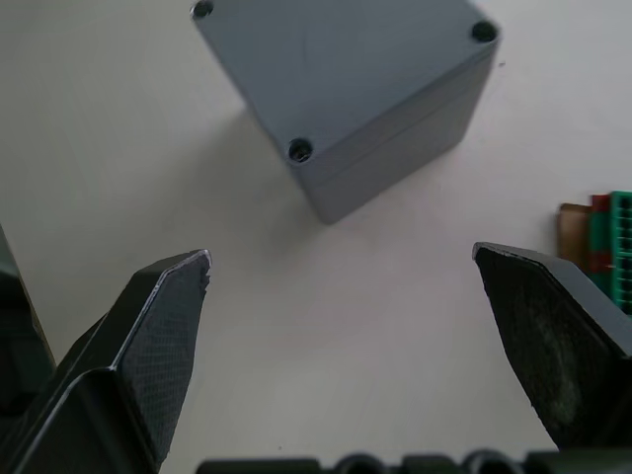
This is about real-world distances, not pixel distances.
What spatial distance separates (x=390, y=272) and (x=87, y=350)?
0.112 meters

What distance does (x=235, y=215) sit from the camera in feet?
0.556

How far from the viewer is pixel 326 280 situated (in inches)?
6.11

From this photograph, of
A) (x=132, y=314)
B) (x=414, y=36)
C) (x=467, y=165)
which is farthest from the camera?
(x=467, y=165)

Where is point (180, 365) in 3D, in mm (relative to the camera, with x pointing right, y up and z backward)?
(-28, -27, -79)

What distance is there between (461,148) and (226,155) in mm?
104

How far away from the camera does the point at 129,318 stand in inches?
2.54

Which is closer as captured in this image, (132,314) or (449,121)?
(132,314)

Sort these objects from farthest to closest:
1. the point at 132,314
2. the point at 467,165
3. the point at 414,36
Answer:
the point at 467,165, the point at 414,36, the point at 132,314

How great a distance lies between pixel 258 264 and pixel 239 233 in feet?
0.054

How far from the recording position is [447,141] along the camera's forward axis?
0.498ft

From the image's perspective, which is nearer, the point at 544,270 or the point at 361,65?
the point at 544,270

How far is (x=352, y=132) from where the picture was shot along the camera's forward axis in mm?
109

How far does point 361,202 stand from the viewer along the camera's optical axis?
0.158m

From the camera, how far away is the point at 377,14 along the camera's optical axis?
117 millimetres

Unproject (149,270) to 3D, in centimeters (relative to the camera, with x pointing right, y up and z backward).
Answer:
(-3.4, -0.7, -7.9)

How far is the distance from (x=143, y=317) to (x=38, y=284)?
0.159 meters

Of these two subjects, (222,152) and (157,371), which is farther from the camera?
(222,152)

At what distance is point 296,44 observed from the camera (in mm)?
120

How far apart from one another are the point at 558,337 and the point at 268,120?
3.55 inches

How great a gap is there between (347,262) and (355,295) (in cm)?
1.4

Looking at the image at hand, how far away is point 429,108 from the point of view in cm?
12.0

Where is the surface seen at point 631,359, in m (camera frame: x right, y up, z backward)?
(0.046, -0.018, -0.056)
